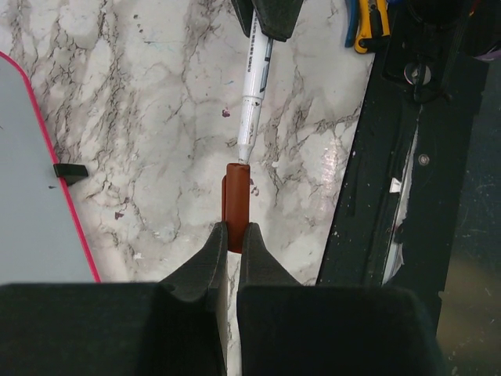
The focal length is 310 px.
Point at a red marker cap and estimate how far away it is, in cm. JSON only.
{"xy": [236, 199], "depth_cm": 14.0}
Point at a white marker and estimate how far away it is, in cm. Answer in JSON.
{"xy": [253, 87], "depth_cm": 12.9}
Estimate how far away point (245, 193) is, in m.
0.141
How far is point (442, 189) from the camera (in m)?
0.322
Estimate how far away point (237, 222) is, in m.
0.141
